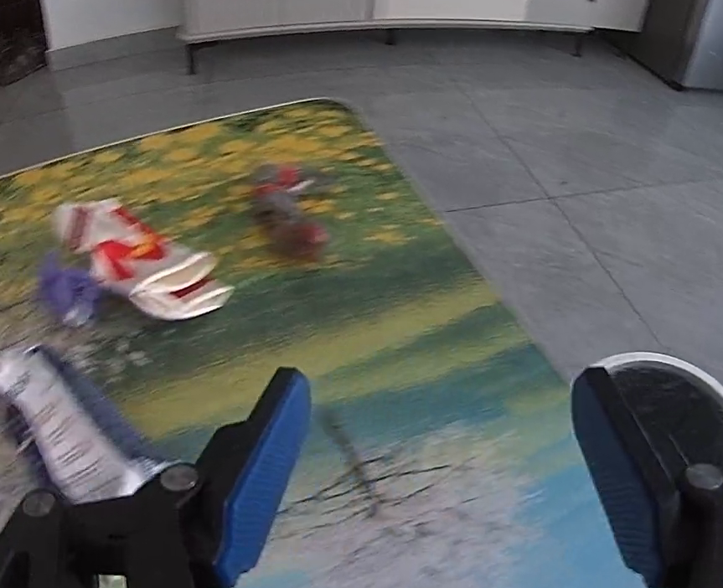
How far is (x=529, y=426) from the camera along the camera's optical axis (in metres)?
0.25

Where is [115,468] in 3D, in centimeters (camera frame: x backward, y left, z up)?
(-22.3, 12.3, -8.7)

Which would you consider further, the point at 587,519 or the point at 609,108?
the point at 609,108

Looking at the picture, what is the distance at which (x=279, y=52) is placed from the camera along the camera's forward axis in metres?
1.68

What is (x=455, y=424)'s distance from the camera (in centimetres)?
25.6

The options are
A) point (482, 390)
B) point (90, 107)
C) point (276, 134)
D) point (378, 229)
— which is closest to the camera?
point (482, 390)

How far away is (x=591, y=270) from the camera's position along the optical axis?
0.99 metres

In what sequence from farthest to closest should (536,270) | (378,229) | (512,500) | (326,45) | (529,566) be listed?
(326,45)
(536,270)
(378,229)
(512,500)
(529,566)

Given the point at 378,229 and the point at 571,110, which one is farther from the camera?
the point at 571,110

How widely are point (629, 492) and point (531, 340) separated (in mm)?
224

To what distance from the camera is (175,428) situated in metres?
0.25

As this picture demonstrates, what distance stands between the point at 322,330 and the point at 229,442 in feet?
0.67

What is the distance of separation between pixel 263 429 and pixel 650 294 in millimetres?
1040

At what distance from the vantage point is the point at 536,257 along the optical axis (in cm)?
101.0

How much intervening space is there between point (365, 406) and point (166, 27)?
189.9cm

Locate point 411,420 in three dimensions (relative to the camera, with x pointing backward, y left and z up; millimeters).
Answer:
(-258, -24, -65)

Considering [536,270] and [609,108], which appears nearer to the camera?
[536,270]

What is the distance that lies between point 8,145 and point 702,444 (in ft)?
6.02

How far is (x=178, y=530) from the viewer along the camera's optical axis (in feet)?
0.23

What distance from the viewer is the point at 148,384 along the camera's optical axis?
270 millimetres

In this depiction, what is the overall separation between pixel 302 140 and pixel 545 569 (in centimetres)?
37.5

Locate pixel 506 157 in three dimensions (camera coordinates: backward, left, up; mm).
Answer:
(-1262, -372, 352)

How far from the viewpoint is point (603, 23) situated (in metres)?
1.71
